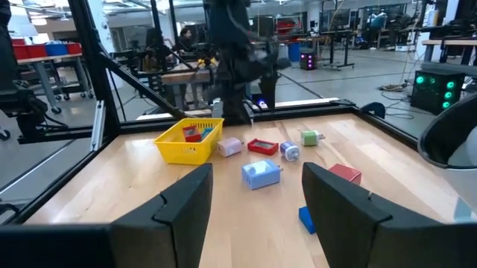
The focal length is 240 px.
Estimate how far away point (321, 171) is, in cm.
9.4
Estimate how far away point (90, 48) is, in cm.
63.9
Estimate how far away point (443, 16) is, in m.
3.334
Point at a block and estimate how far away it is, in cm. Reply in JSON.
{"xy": [302, 217], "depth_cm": 32.6}
